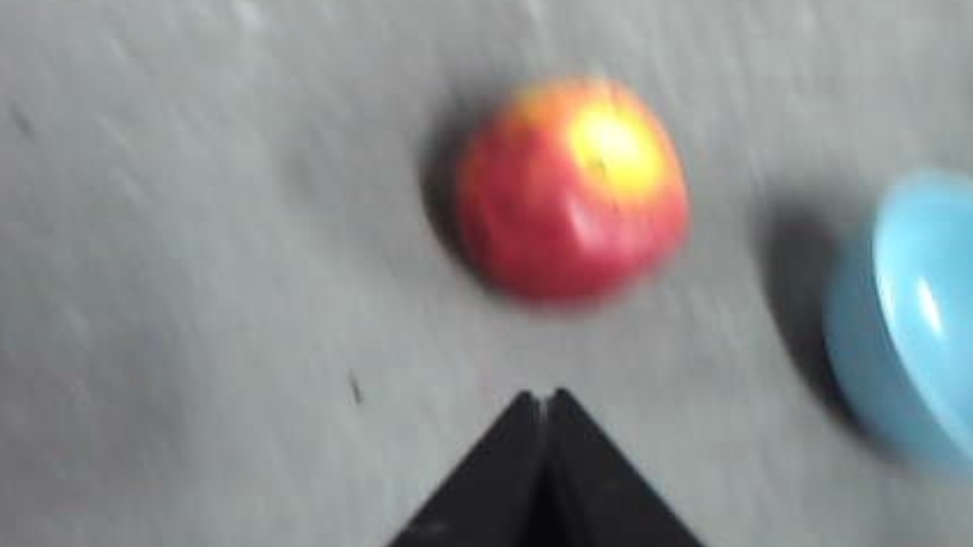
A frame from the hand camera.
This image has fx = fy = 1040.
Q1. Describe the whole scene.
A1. A round, apple-like fruit with a yellow patch rests on a grey surface. A bowl-like object is partly cut off at the right edge. The dark tips of a gripper reach in from the bottom.

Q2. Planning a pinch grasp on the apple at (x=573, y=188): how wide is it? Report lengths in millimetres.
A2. 78 millimeters

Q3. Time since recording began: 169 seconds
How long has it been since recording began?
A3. 169 seconds

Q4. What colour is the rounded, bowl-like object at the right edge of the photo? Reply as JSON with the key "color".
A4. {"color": "light blue"}

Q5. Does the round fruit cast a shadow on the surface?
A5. Yes, it does.

